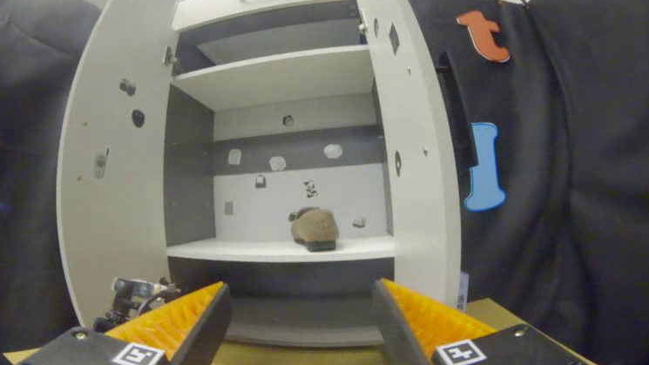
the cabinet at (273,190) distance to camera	80.4 centimetres
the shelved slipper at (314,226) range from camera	50.2 centimetres
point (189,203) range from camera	66.2 centimetres
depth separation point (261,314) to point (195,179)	14.2 centimetres
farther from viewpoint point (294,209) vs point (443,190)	point (294,209)
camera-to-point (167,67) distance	53.8 centimetres
